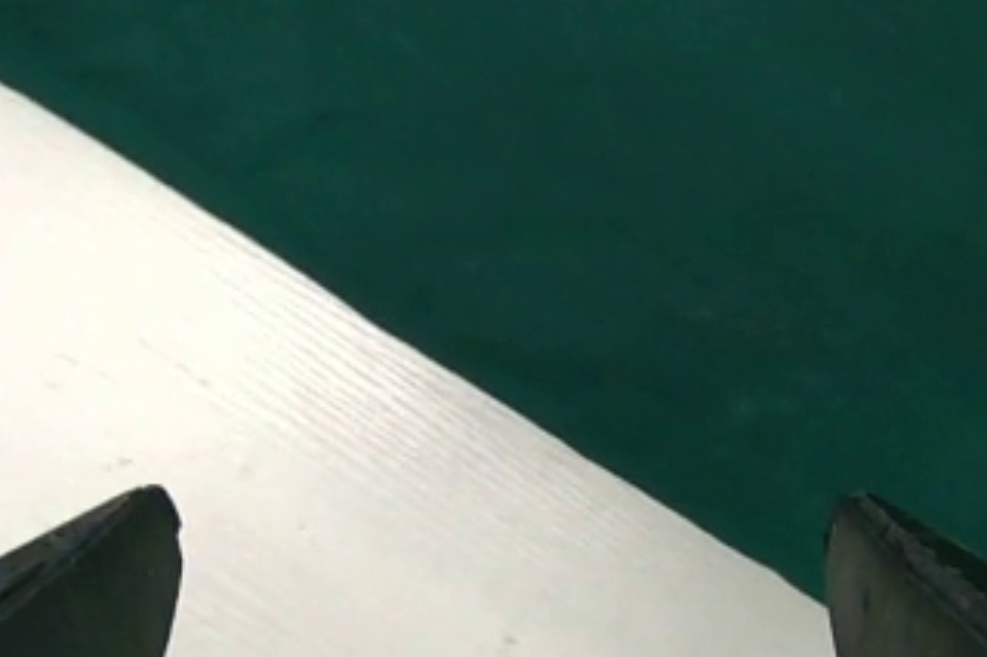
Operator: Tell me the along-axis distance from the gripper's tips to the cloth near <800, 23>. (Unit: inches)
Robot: 8.0
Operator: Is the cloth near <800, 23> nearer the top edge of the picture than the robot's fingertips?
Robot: yes
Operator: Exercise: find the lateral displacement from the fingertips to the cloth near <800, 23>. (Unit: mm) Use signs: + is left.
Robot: -72
